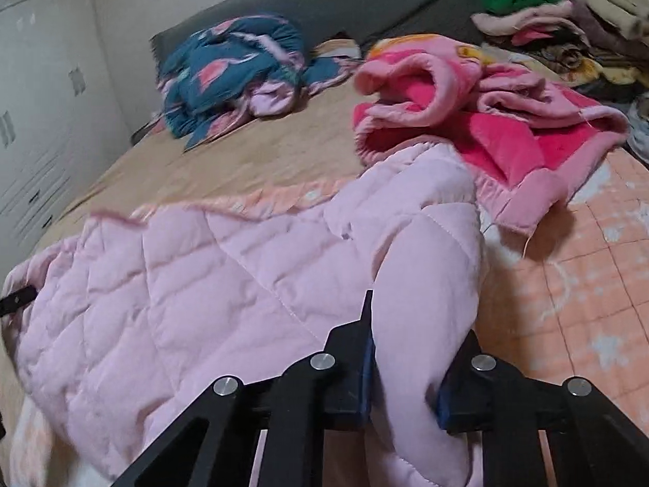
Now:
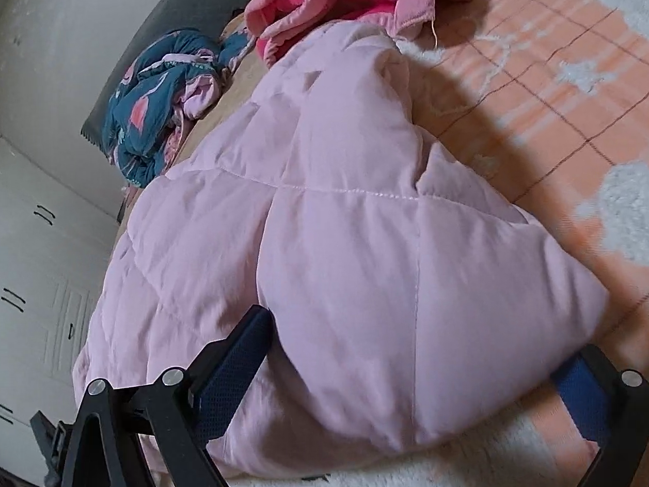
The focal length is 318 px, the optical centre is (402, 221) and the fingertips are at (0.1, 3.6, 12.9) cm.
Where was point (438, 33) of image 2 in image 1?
[527, 246]
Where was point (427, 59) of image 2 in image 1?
[504, 257]
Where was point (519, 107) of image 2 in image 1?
[553, 358]
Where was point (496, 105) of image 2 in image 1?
[538, 346]
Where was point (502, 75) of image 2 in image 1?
[553, 318]
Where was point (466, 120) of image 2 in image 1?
[511, 346]
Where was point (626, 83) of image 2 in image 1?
[632, 371]
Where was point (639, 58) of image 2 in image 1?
out of view
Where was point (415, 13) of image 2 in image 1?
[521, 223]
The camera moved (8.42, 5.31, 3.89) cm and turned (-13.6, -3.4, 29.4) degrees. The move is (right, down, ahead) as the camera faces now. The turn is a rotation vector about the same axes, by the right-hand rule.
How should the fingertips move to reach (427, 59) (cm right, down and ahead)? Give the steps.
Same point in image 1: (504, 257)
Lens distortion: significant, but it mostly cancels in the depth
With the camera's turn undone = (504, 257) rotated by (13.6, 3.4, -29.4) degrees = (512, 122)
Parallax in x = 512 - 427 = 85 px
Pixels from centre = 512 - 402 = 110 px
Depth = (focal length * move right - pixels from centre * move ahead) / parallax = (318 * 8.42 - 110 * 3.89) / 85 = (2677.56 - 427.9) / 85 = 2249.66 / 85 = 26.5 cm
Right of the camera: about 2.3 cm
Down from the camera: about -15.0 cm
Offset = (right, down, depth) - fingertips = (2.3, -15.0, 26.5) - (0.1, 3.6, 12.9) = (2.2, -18.6, 13.6) cm
If I closed now, would that point be between the fingertips? no
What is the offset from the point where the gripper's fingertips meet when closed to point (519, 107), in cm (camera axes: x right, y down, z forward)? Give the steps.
Same point in image 1: (553, 358)
Lens distortion: too large to triangulate
Depth: about 17.8 cm
Right of the camera: about 7.2 cm
Down from the camera: about -7.1 cm
Offset = (right, down, depth) - fingertips = (7.2, -7.1, 17.8) - (0.1, 3.6, 12.9) = (7.1, -10.7, 4.9) cm
If I closed now, would that point be between the fingertips? no
